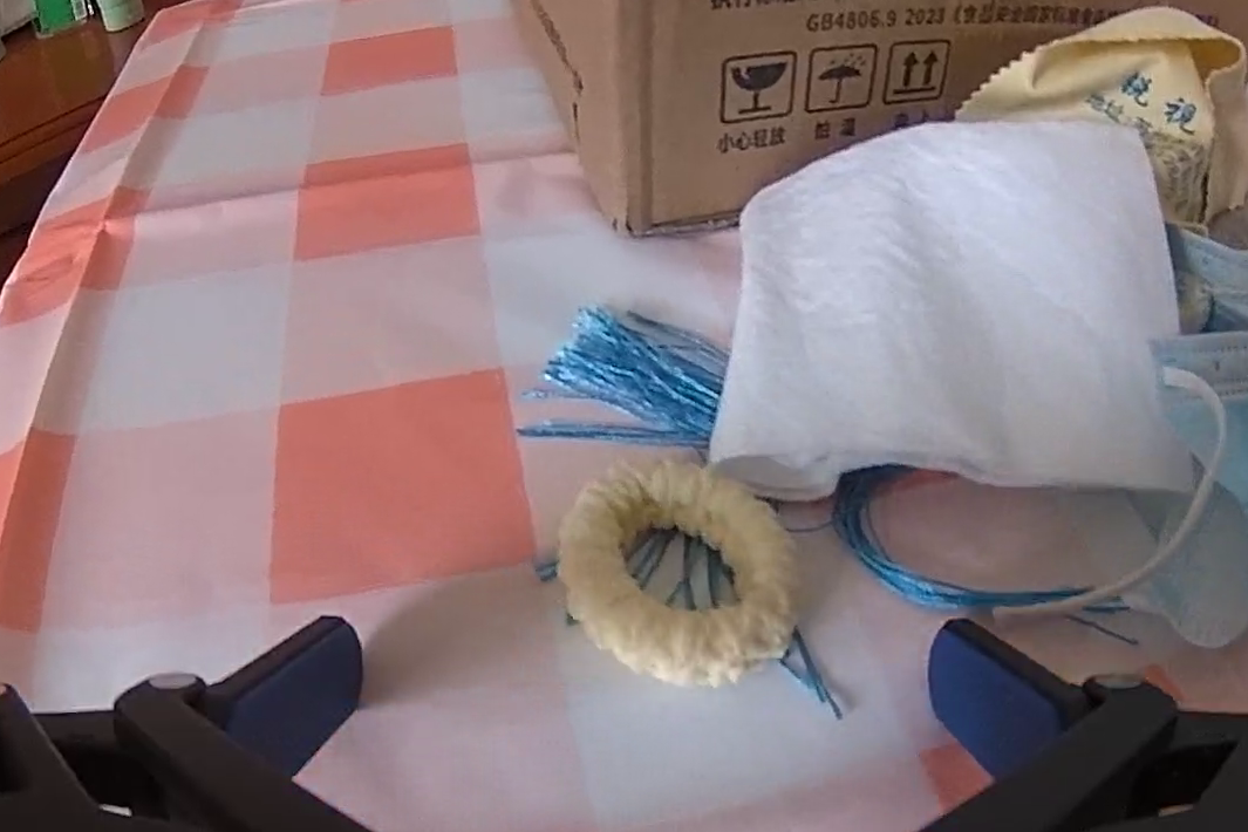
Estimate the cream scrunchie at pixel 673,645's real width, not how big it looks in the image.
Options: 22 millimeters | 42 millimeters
42 millimeters
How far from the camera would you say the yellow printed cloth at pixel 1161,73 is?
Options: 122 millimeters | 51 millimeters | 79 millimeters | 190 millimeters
190 millimeters
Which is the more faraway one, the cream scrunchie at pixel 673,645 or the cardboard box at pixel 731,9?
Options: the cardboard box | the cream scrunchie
the cardboard box
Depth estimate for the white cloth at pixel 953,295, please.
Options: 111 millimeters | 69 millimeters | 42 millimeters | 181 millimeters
181 millimeters
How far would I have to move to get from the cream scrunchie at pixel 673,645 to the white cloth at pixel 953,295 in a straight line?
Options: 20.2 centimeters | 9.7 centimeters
9.7 centimeters
